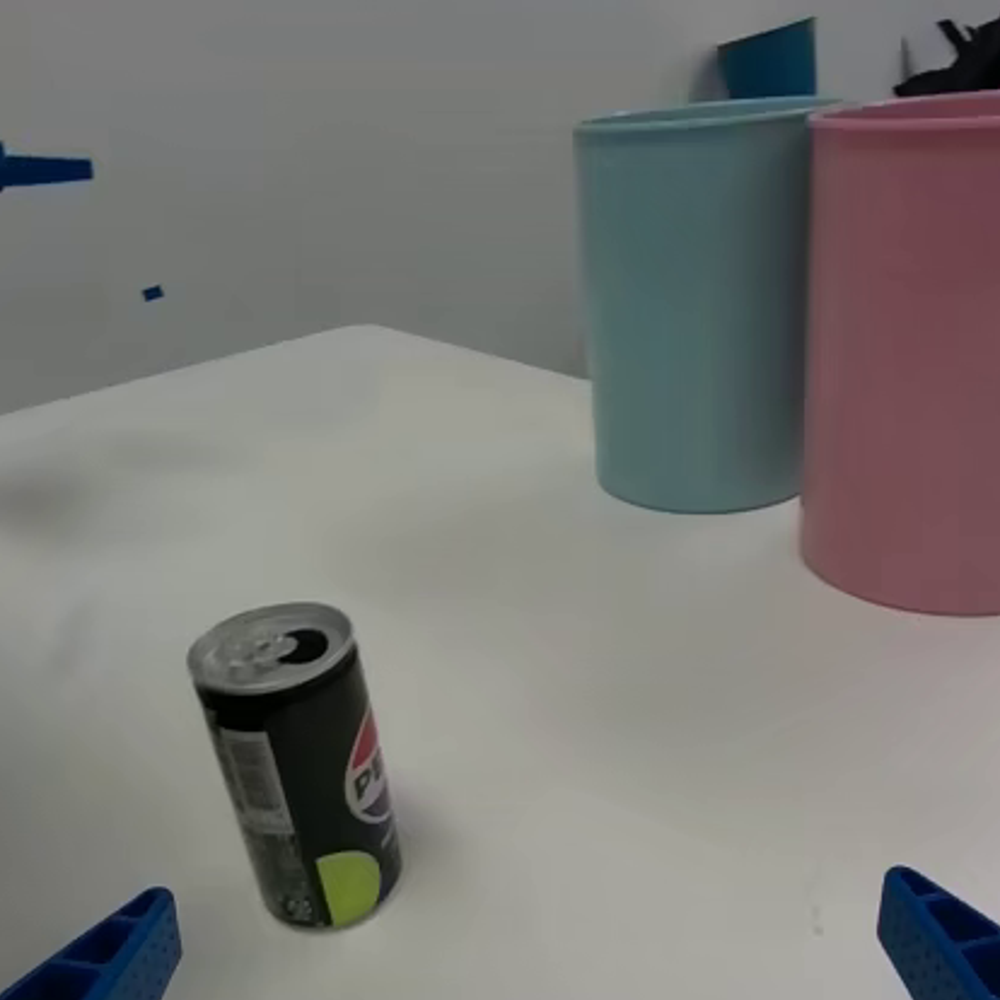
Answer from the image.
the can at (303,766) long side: 11.4 centimeters.
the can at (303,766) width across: 5.1 centimeters.
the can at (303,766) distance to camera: 29.4 centimeters.
